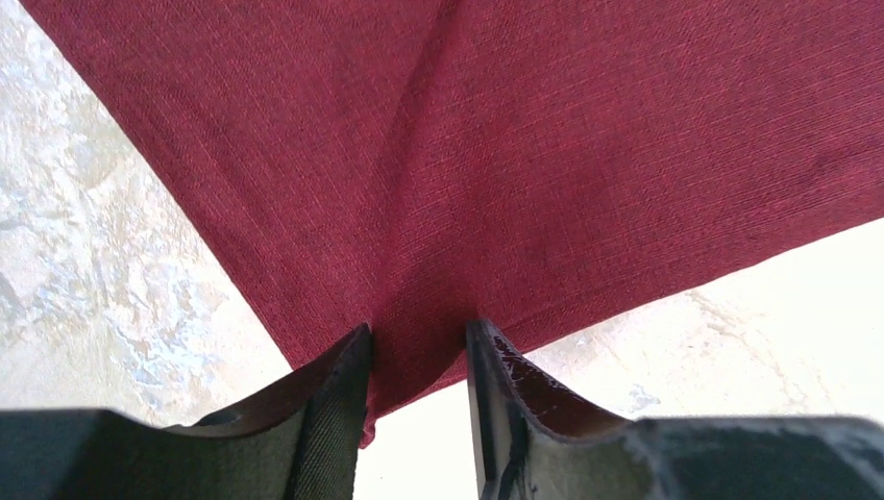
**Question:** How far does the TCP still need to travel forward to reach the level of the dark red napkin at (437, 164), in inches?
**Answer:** 1.7 in

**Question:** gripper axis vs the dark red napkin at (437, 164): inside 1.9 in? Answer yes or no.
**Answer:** yes

